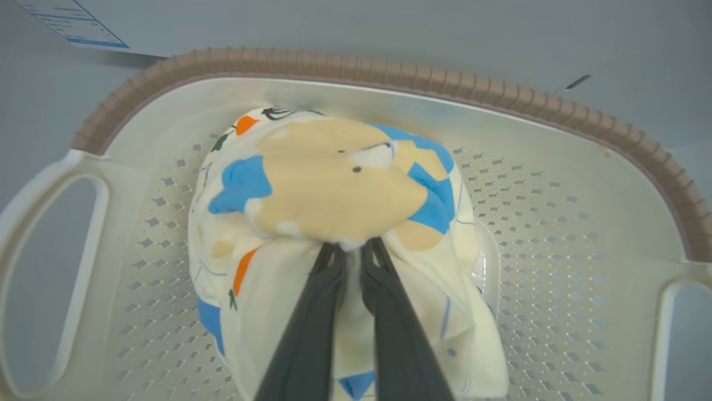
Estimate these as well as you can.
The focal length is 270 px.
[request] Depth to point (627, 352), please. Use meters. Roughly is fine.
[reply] Roughly 0.12 meters.
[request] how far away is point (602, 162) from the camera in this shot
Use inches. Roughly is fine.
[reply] It's about 5 inches away.
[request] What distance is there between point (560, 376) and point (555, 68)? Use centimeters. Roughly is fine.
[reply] 19 centimeters or so.
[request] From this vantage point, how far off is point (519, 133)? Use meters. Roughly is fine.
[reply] Point (519, 133) sits about 0.14 meters away.
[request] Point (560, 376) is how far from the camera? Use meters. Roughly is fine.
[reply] 0.15 meters.
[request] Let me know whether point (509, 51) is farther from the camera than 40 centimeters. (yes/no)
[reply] no
